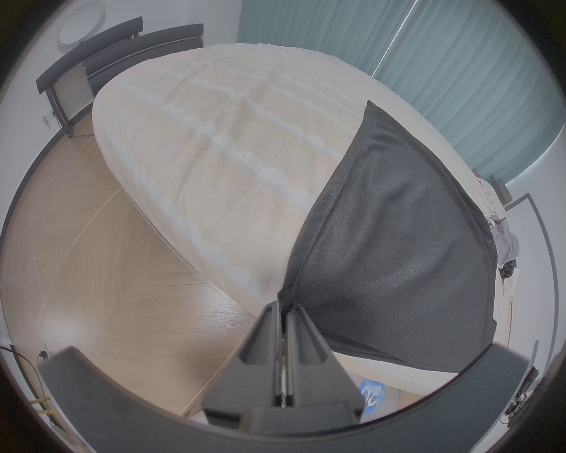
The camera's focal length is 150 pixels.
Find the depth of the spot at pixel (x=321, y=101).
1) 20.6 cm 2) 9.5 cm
1) 20.6 cm
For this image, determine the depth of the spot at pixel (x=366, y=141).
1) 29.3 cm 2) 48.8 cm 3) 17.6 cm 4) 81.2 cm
3) 17.6 cm
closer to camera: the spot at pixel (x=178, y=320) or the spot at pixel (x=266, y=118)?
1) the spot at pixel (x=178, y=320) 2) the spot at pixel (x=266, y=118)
2) the spot at pixel (x=266, y=118)
